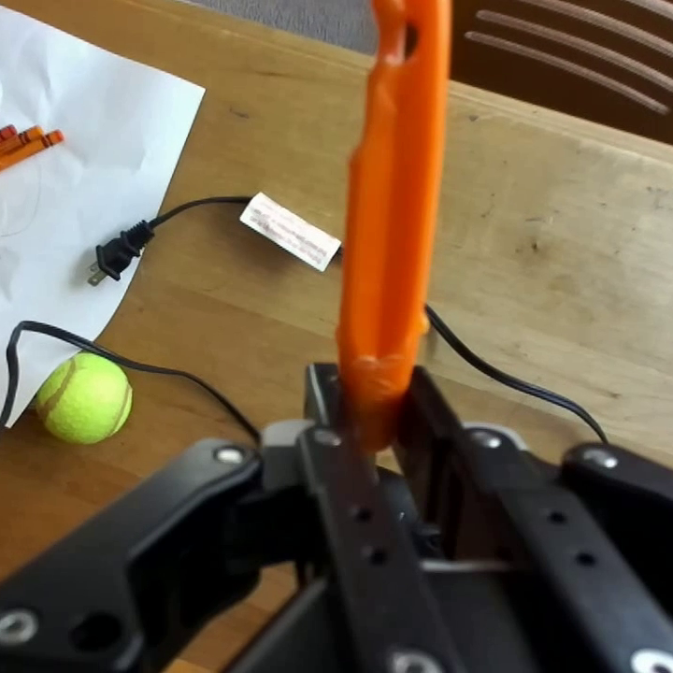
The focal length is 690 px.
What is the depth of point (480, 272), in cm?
46.9
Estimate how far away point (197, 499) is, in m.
0.108
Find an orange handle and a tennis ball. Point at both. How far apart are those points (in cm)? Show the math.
Orange handle: at (396, 162), depth ≈ 13.1 cm
Tennis ball: at (85, 395), depth ≈ 44.8 cm
Gap across the image ≈ 14.7 cm
Depth gap = 44.8 - 13.1 = 31.7 cm
Total distance = √(gap across the image² + depth gap²) = √(14.7² + 31.7²) = 34.9 cm
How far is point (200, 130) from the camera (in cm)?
47.6
